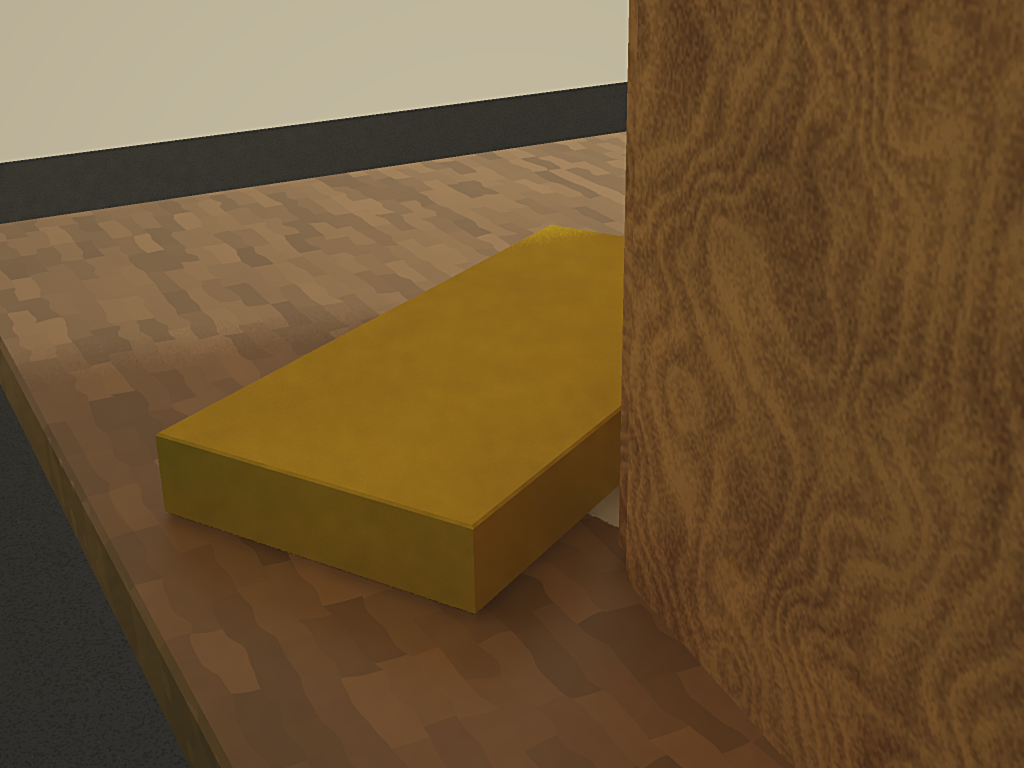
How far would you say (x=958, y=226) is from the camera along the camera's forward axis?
23.7 cm

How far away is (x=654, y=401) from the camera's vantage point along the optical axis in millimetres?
364

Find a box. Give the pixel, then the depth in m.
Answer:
(429, 428), 0.430 m

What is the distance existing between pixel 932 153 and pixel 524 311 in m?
0.291

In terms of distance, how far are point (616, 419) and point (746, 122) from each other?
160mm

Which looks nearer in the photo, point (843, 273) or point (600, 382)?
point (843, 273)

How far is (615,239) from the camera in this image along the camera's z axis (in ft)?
1.977

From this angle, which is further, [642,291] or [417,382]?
[417,382]

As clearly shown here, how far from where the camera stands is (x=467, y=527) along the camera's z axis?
14.75 inches

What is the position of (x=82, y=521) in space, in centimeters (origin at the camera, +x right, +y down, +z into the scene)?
(-14.4, 4.6, 46.1)

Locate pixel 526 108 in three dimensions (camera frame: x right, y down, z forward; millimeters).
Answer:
(55, -1044, 5202)

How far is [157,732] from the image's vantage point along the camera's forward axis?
181.9 centimetres

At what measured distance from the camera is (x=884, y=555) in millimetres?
275

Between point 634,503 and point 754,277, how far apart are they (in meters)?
0.102

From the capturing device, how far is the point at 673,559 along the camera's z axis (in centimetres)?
36.9

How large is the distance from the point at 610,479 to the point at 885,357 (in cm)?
19.0

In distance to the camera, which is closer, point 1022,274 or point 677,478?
point 1022,274

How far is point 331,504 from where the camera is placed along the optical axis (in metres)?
0.399
